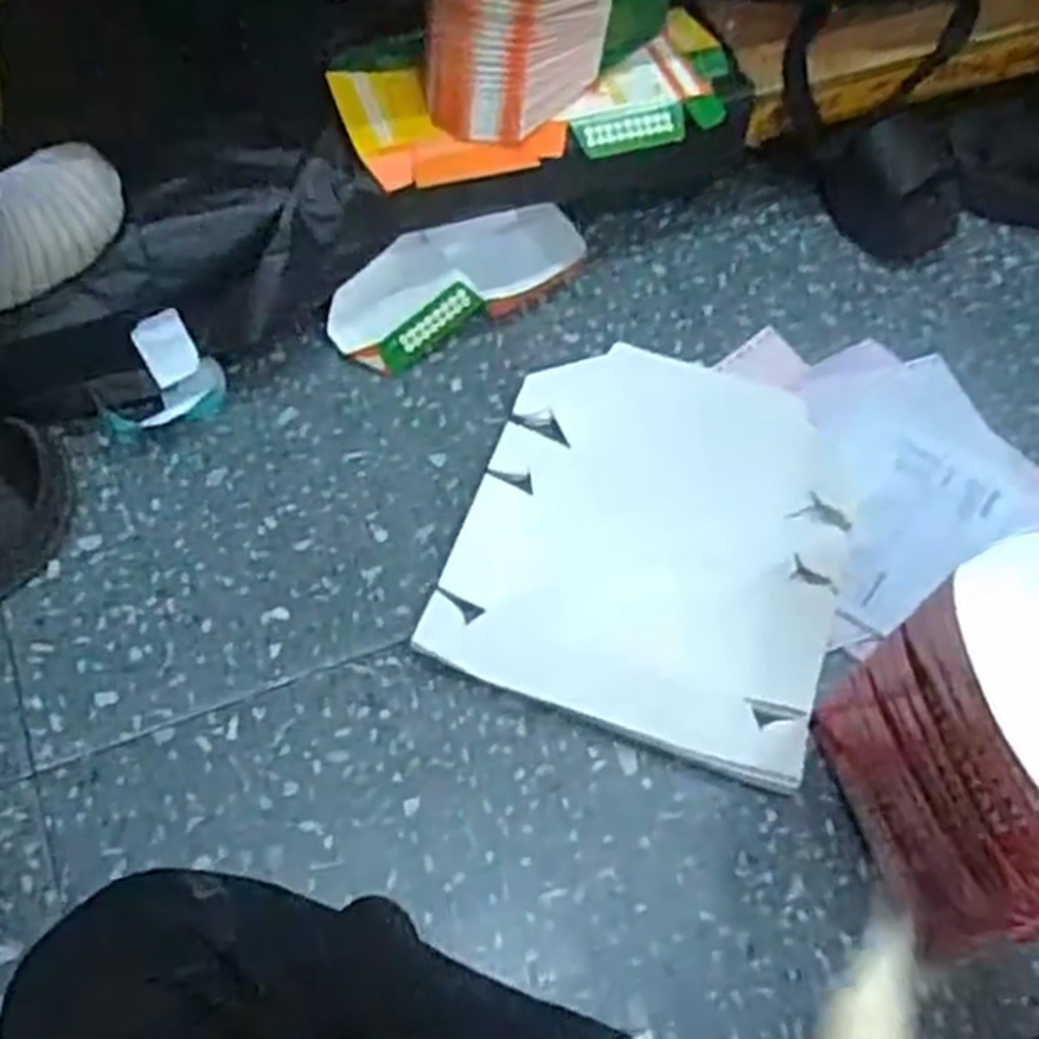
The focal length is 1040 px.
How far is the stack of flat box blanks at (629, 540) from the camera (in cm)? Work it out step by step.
Edges: (478, 486), (835, 622)
Real size ≈ 30.9 cm
Size in pixels = √((835 - 478)² + (622 - 486)²) = 382 px
Depth = focal length · real size / size in pixels = 1040 · 30.9 / 382 = 84.1 cm
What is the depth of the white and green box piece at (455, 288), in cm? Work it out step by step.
Edges: (330, 342), (566, 215)
Real size ≈ 24.7 cm
Size in pixels = √((566 - 330)² + (342 - 215)²) = 268 px
Depth = focal length · real size / size in pixels = 1040 · 24.7 / 268 = 95.9 cm
